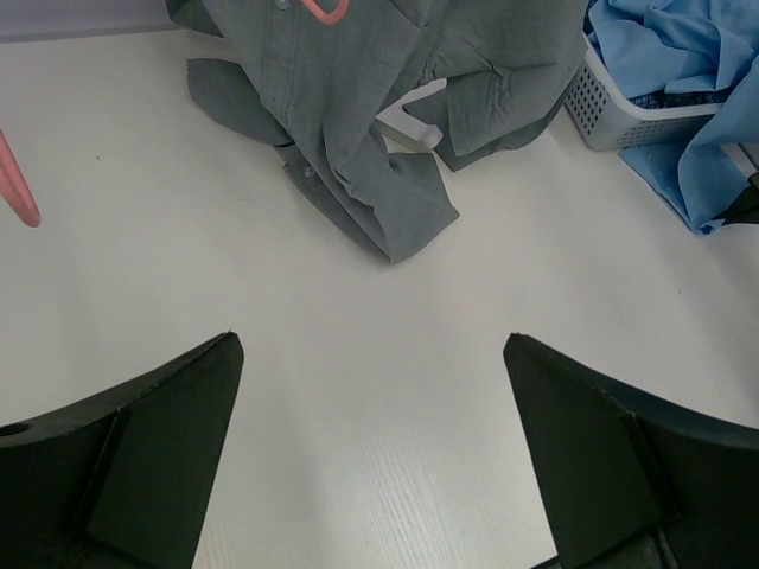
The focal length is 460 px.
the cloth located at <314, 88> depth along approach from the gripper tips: 32 cm
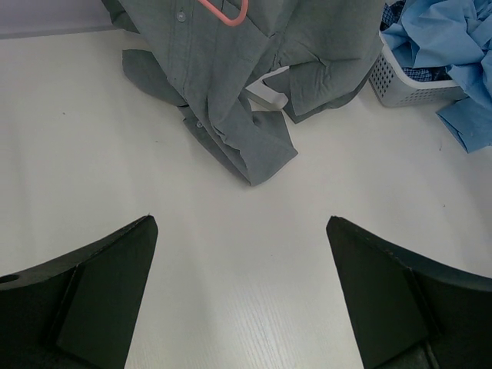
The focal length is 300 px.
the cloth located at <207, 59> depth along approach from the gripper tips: 30 cm
